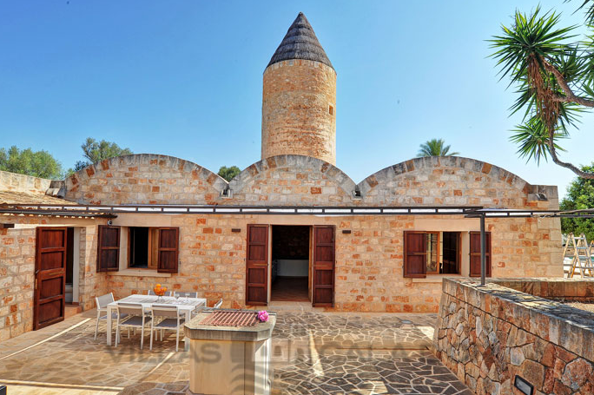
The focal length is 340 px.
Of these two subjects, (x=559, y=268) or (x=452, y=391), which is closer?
(x=452, y=391)

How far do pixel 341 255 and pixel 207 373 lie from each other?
4970mm

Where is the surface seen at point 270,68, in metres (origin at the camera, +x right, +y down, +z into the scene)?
(-1.05, -5.13, 13.56)

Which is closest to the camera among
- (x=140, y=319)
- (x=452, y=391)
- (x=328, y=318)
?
(x=452, y=391)

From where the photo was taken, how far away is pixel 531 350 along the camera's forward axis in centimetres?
342

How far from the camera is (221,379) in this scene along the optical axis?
12.8 feet

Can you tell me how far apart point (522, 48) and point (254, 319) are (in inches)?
289

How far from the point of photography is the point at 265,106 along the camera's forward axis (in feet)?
44.3

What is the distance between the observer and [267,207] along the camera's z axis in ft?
18.3

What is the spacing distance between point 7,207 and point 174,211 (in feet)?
9.47

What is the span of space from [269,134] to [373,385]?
10130 millimetres

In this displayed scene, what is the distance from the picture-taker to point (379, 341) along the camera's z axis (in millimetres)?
6261

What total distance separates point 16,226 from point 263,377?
560 cm

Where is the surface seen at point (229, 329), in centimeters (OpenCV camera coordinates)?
(-78, 153, 395)

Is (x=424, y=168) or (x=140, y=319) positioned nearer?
(x=140, y=319)

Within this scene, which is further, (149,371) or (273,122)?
(273,122)

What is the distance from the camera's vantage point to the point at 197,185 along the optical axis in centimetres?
884

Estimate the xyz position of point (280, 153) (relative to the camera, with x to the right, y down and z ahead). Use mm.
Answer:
(-637, -1672, 12883)

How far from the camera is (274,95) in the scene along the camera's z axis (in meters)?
13.2

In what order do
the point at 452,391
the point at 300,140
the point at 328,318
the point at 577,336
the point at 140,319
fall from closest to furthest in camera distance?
1. the point at 577,336
2. the point at 452,391
3. the point at 140,319
4. the point at 328,318
5. the point at 300,140

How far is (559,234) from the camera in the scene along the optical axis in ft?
27.7

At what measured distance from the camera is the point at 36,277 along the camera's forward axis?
266 inches

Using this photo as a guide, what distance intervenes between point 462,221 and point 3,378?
915cm
